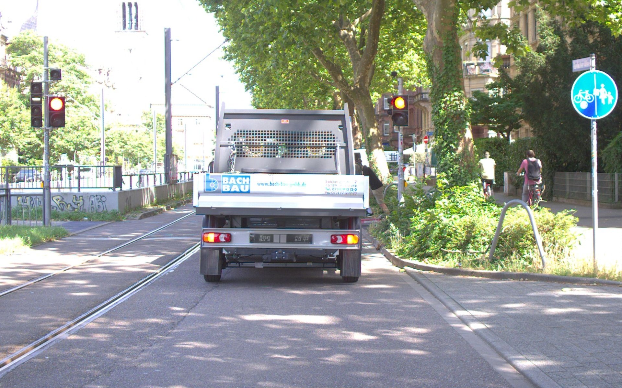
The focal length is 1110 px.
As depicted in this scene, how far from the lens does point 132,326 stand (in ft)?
34.5

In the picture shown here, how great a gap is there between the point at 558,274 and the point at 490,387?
652 cm

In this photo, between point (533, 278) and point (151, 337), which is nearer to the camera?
point (151, 337)

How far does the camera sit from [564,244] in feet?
48.0

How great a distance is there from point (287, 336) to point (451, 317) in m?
2.05

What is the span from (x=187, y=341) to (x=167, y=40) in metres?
36.5

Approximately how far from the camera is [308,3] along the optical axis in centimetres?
2835

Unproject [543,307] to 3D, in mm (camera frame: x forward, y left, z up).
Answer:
(11568, -2444, -1223)

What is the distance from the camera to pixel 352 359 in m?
8.83

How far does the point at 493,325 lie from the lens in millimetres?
10514

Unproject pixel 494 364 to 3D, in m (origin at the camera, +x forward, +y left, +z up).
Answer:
(8.70, -1.45, -1.36)

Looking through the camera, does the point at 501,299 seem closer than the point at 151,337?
No

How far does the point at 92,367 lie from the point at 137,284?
593 centimetres

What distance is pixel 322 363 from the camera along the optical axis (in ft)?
28.3

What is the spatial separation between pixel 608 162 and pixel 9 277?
25.7m

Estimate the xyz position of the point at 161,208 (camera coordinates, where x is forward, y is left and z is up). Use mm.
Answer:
(35718, 4730, -590)

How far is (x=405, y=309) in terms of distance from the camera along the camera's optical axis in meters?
11.8

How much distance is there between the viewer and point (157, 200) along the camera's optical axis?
3662 cm

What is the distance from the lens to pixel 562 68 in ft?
117

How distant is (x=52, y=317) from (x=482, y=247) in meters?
6.68

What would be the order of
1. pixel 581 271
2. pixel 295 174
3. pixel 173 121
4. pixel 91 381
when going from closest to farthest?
pixel 91 381, pixel 581 271, pixel 295 174, pixel 173 121

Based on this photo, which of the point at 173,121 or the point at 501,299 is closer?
the point at 501,299

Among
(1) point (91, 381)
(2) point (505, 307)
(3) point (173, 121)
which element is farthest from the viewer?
(3) point (173, 121)
